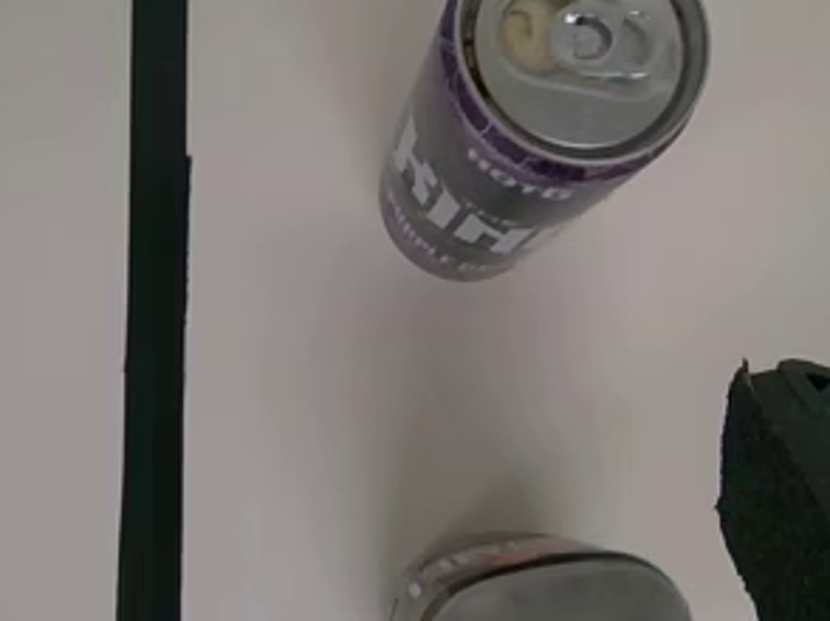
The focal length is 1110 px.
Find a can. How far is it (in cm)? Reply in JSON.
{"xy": [566, 66], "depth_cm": 22.9}
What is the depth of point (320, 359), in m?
0.365
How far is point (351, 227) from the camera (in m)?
0.372
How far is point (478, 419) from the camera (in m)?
0.370
